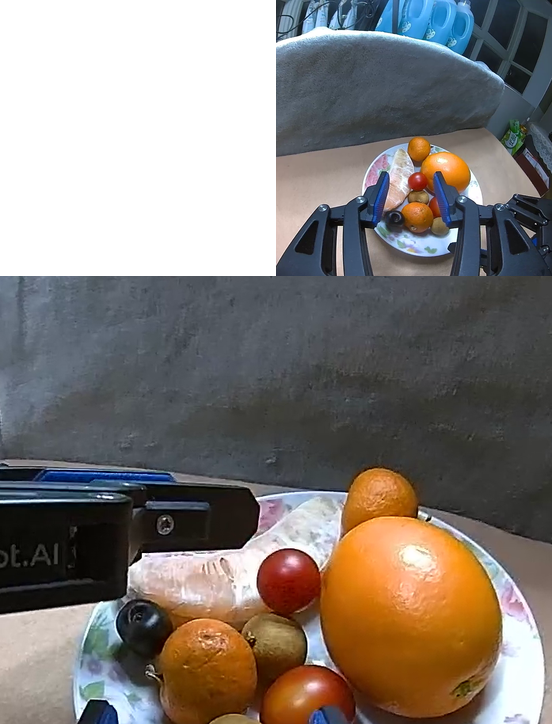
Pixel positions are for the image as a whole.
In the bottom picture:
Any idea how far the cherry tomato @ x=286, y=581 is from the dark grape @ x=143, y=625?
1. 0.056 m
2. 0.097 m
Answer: 1
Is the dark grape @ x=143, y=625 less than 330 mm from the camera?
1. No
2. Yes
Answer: 2
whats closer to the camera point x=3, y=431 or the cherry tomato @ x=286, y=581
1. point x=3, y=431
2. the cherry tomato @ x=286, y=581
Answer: 2
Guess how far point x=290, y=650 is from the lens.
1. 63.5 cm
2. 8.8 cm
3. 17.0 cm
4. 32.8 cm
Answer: 3
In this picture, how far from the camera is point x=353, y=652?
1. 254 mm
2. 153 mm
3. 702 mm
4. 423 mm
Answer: 2
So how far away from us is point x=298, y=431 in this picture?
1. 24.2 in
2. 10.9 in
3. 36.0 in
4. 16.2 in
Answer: 2
